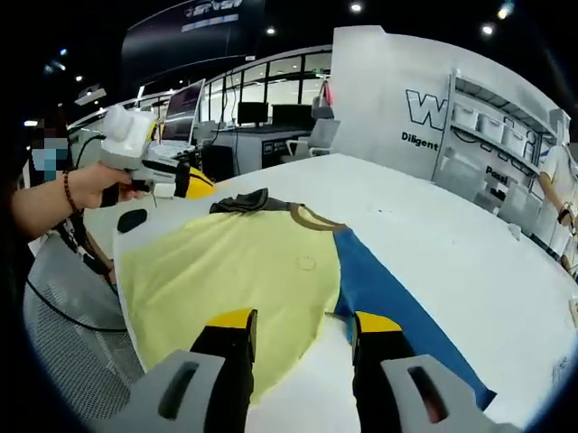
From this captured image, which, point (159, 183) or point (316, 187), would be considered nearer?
point (159, 183)

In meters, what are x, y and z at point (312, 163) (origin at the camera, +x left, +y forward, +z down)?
(-0.054, 0.851, -0.291)

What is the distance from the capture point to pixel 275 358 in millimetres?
174

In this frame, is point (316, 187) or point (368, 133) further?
point (368, 133)

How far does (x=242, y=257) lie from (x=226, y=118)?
18.806 ft

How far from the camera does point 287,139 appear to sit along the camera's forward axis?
2.272m

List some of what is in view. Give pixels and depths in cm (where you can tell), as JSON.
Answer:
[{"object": "mesh chair", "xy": [63, 334]}, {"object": "dark sleeve", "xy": [239, 202], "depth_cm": 42.3}]

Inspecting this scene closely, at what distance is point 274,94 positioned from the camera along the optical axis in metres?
3.500

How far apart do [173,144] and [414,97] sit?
8.828 ft

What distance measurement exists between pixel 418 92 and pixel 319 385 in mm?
2892

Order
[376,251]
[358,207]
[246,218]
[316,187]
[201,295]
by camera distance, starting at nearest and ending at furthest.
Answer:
[201,295]
[376,251]
[246,218]
[358,207]
[316,187]

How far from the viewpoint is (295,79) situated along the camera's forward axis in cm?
307.0

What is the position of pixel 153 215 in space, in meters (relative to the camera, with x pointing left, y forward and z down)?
(0.400, 0.405, -0.031)

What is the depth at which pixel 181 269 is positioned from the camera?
10.61 inches

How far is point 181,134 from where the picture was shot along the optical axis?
1.712ft

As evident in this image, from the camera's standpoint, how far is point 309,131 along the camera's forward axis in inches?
95.55

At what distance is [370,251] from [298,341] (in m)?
0.222

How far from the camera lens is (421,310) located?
224 millimetres
